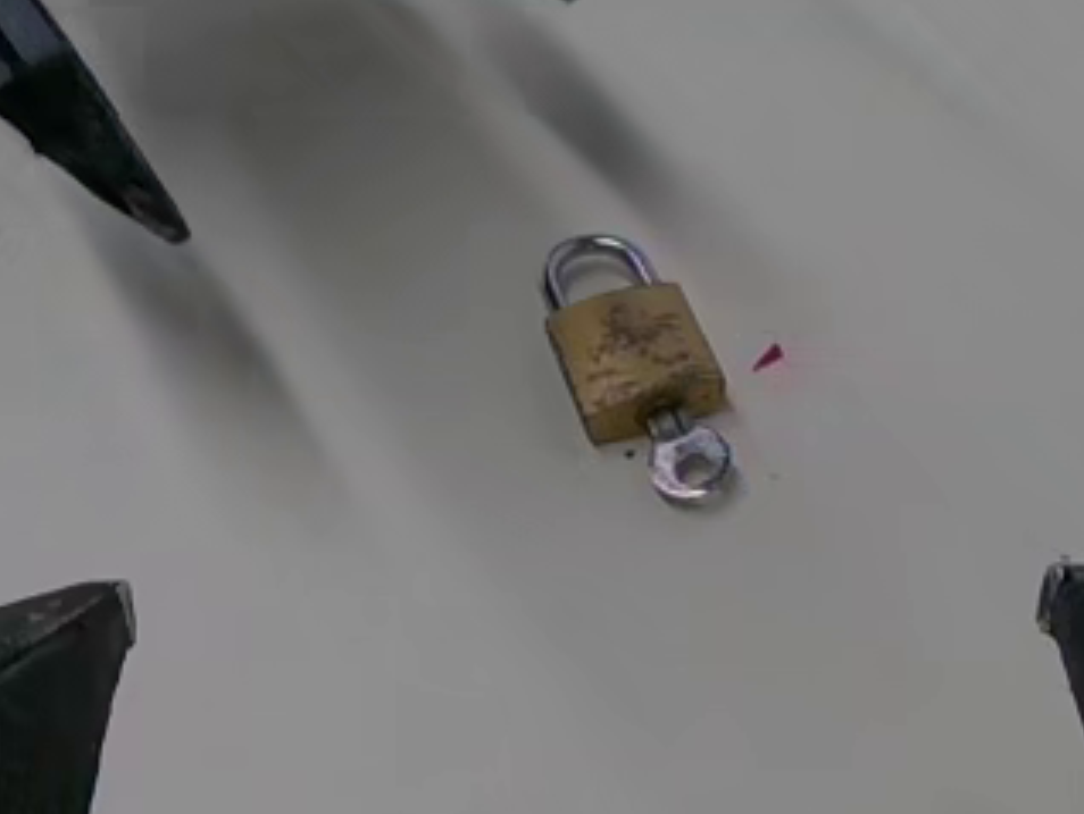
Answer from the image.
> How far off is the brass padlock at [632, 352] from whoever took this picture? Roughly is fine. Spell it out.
Twenty-two centimetres.
